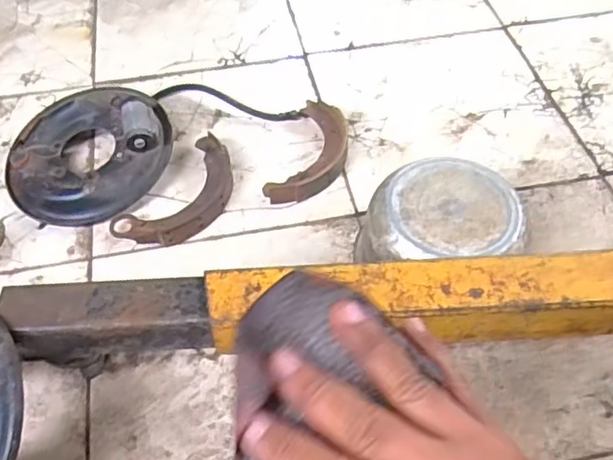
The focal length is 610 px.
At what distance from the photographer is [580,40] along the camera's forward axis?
1.167 metres

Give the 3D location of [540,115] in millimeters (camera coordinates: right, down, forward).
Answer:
(397, -194, 1055)

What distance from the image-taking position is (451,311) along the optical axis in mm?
651

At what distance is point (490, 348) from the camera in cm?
80.3

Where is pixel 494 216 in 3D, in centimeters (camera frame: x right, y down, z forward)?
(23.4, -1.6, 77.0)

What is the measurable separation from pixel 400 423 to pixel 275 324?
0.068 metres

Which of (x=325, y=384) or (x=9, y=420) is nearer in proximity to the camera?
(x=325, y=384)

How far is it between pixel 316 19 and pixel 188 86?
1.002ft

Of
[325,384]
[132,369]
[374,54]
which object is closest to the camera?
[325,384]

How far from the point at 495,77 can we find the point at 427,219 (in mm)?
474

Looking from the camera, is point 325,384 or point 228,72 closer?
point 325,384

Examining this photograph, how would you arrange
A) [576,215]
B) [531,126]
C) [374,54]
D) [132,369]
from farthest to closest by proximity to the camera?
[374,54] → [531,126] → [576,215] → [132,369]

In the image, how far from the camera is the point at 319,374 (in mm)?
251

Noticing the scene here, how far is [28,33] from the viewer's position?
1.199 m

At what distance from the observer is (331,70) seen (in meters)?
1.134

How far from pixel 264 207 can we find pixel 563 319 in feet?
1.513

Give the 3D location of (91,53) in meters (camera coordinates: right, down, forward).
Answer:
(-0.414, -0.340, 1.170)

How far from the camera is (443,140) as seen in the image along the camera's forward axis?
102.7 centimetres

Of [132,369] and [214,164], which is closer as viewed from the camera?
[132,369]

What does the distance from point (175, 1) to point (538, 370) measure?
0.982 metres

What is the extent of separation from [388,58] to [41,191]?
656 mm

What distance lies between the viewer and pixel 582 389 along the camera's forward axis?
2.517 ft

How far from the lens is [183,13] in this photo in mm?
1233
